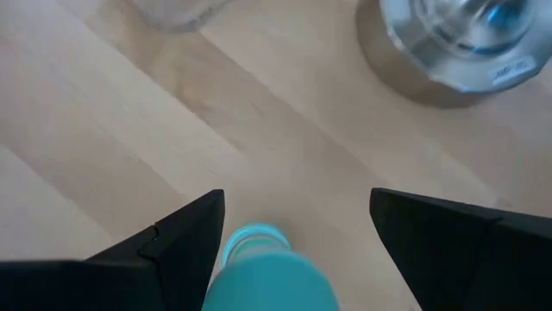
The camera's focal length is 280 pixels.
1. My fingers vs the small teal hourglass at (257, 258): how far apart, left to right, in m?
Left by 0.016 meters
